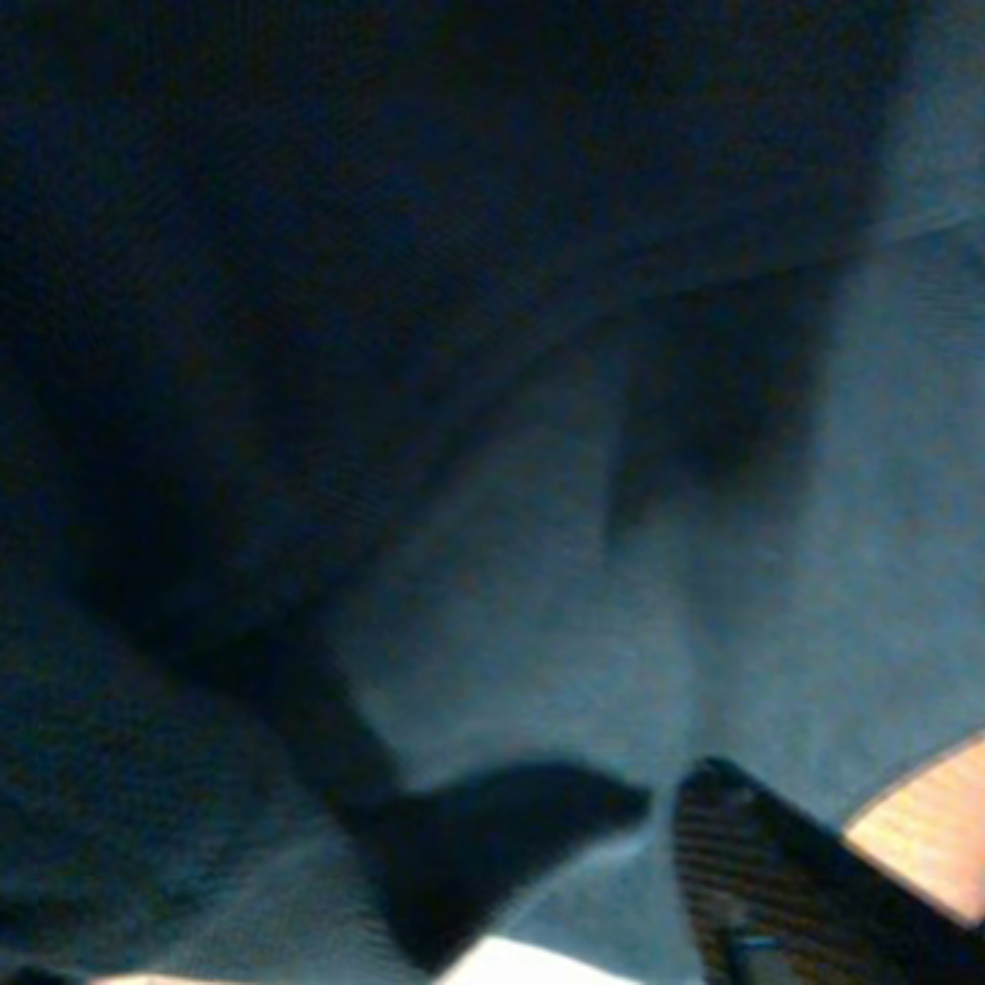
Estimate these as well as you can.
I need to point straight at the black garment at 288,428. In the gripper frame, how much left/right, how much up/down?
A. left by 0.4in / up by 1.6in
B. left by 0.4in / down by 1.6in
A
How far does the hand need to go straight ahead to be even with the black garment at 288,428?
0.3in
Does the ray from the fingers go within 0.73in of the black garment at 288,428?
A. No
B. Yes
A
